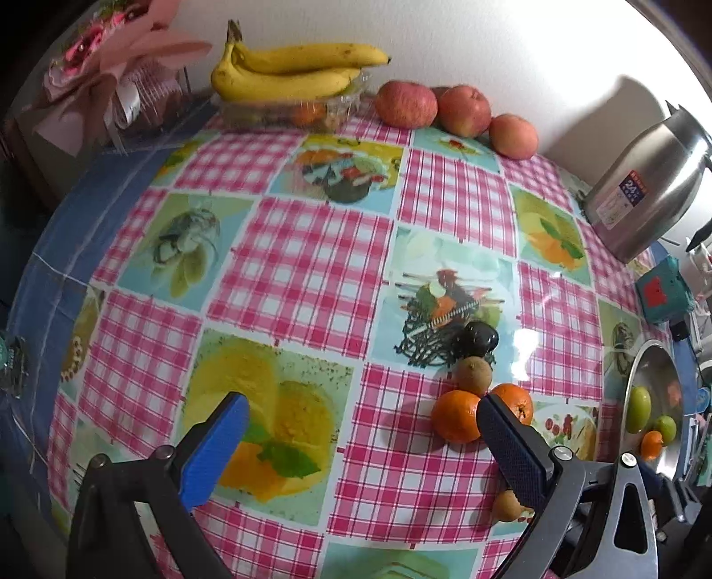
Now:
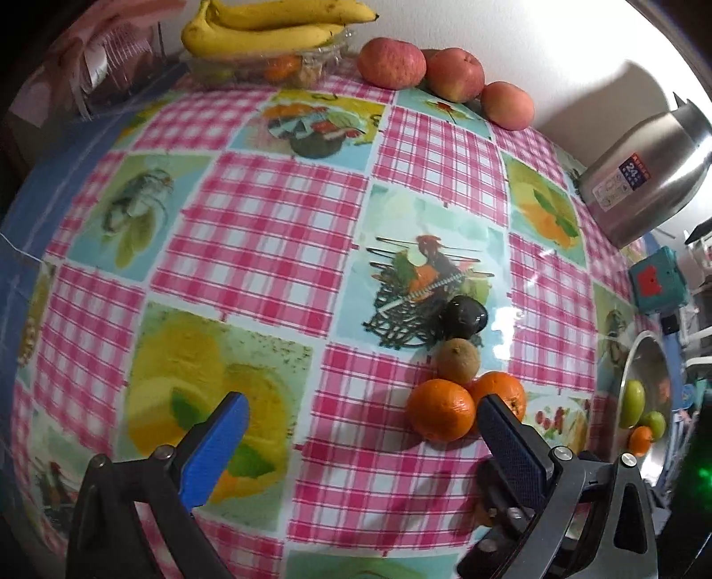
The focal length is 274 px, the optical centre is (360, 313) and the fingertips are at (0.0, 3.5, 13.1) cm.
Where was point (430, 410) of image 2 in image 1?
[450, 417]
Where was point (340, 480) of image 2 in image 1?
[375, 479]
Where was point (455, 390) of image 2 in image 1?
[470, 398]
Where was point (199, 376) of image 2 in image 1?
[255, 392]
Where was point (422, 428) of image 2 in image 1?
[444, 432]
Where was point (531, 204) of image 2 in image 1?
[537, 232]
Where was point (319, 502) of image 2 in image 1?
[357, 498]
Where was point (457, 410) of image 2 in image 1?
[472, 415]
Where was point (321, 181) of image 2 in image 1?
[353, 225]
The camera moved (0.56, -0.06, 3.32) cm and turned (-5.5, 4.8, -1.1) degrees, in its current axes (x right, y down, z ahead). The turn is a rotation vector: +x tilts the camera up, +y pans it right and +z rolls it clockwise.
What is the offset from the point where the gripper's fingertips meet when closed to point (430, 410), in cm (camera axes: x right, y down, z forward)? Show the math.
Match in image 1: (450, 417)
Lens distortion: too large to triangulate
Depth by eye ≈ 12.2 cm
Right of the camera ≈ 3.3 cm
Down from the camera ≈ 4.6 cm
Offset = (right, down, depth) - fingertips = (3.3, 4.6, 12.2) - (0.0, 3.5, 13.1) = (3.3, 1.1, -0.9) cm
Would closing now pinch that exact spot? maybe
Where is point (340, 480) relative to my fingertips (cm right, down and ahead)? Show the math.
Match in image 1: (375, 479)
Lens distortion: large, but it mostly cancels out here
Without the rotation = (375, 479) rotated by (5.5, -4.8, 1.1) degrees = (349, 445)
Parallax in y = 445 - 480 = -35 px
Pixels from centre = 445 - 313 = 132 px
Depth = (focal length * move down - pixels from centre * move ahead) / parallax = (274 * (-0.06) - 132 * 3.32) / (-35) = (-16.44 - 438.24) / (-35) = -454.68 / (-35) = 13.0 cm
Right of the camera ≈ -1.1 cm
Down from the camera ≈ 9.1 cm
Offset = (right, down, depth) - fingertips = (-1.1, 9.1, 13.0) - (0.0, 3.5, 13.1) = (-1.1, 5.6, -0.1) cm
Would closing now pinch that exact spot? no
